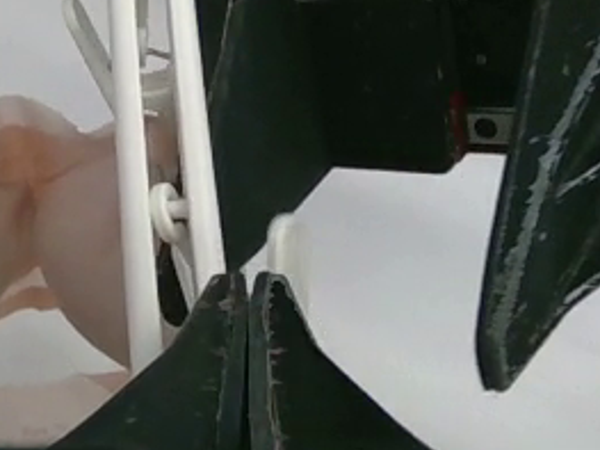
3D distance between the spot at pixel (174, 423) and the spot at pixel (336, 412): 1.6 cm
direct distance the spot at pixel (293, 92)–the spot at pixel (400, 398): 37.6 cm
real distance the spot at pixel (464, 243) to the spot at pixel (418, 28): 44.8 cm
